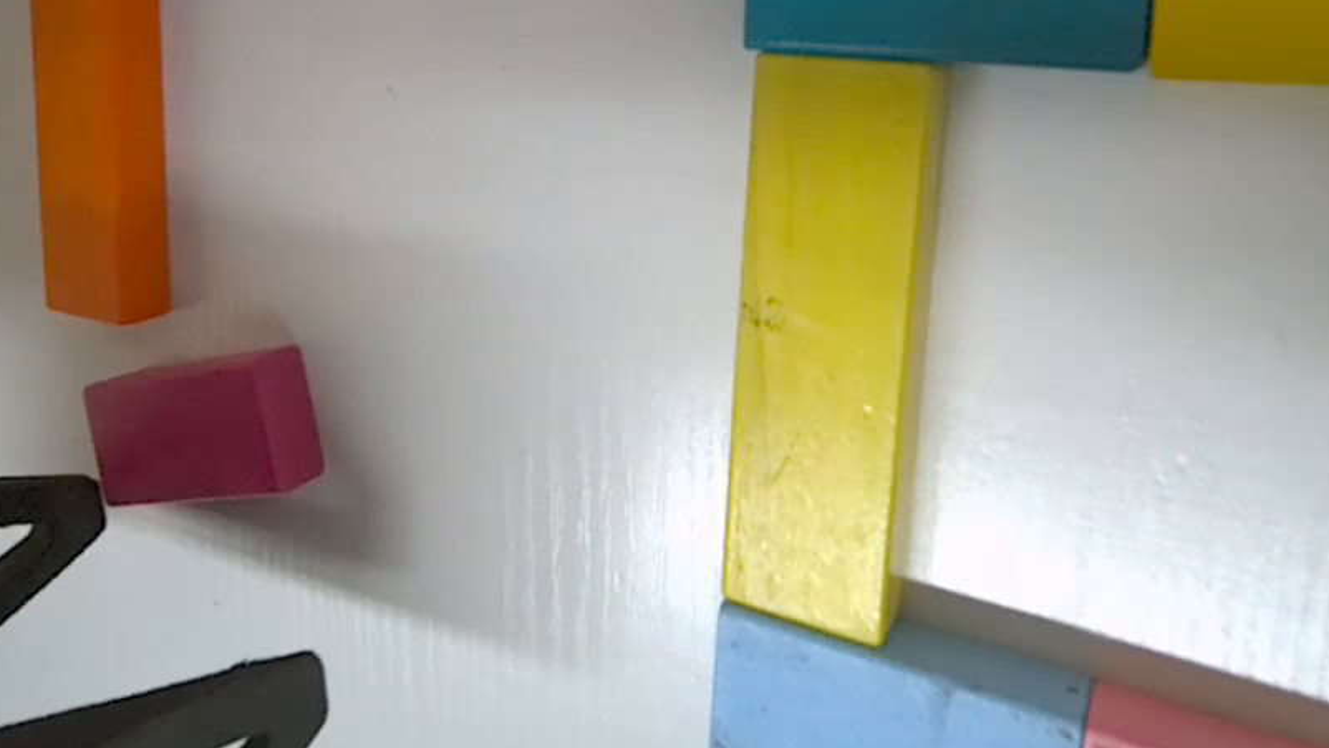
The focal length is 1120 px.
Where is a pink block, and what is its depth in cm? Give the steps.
Pixel: (201, 430)
Endpoints: (192, 363), (215, 497)
Apparent size = sqrt((215 - 192)**2 + (497 - 363)**2) = 136 px
True size ~ 2.9 cm
Distance = focal length * true size / apparent size = 1120 * 2.9 / 136 = 23.9 cm
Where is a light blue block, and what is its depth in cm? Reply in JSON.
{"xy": [930, 735], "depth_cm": 18.0}
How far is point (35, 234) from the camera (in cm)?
28.6
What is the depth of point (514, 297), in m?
0.22
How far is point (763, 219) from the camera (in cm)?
18.6
